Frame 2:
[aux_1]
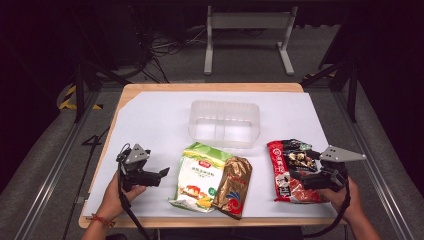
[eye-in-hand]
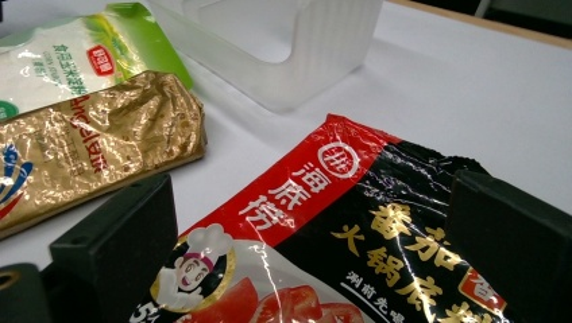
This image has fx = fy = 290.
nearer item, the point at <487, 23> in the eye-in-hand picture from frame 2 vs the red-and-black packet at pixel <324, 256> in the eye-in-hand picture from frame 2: the red-and-black packet at pixel <324, 256> in the eye-in-hand picture from frame 2
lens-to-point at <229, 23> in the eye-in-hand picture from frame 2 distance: 36.0 cm
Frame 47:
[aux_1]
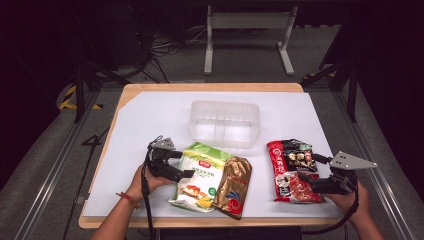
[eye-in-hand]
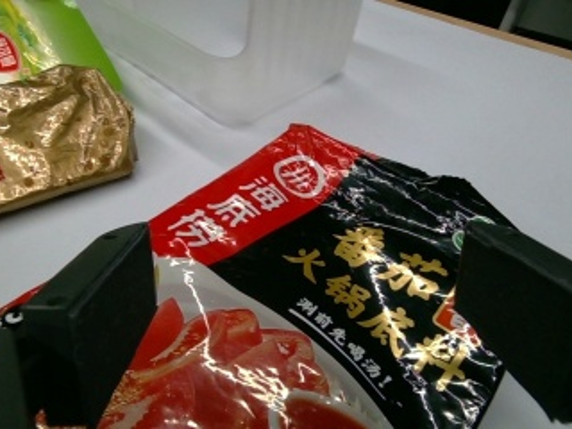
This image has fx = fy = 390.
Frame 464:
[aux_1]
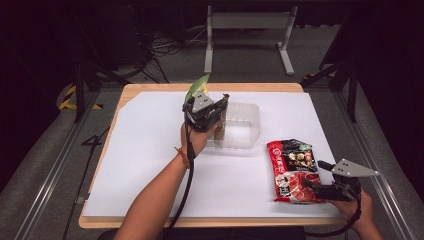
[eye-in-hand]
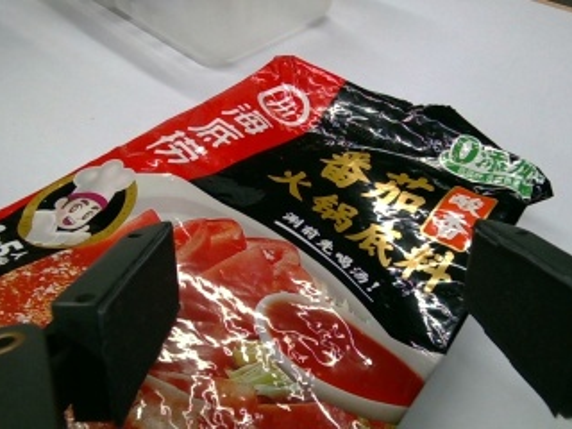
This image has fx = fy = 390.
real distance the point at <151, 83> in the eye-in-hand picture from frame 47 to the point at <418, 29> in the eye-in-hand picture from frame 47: 26.7 cm
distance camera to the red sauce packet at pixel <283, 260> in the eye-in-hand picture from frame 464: 12.3 cm
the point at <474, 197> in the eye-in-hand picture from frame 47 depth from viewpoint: 18.5 cm
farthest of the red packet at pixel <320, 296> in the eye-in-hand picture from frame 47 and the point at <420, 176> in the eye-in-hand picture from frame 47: the point at <420, 176> in the eye-in-hand picture from frame 47
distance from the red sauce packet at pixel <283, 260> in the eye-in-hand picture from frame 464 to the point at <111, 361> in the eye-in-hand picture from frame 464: 6.7 cm
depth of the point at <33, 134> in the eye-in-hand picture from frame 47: 20.9 cm
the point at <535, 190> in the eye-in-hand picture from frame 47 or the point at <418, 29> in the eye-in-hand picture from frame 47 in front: the point at <535, 190> in the eye-in-hand picture from frame 47
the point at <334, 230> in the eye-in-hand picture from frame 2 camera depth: 15.1 cm
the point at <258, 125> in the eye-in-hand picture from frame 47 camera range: 26.9 cm
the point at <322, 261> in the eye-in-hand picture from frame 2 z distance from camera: 13.5 cm
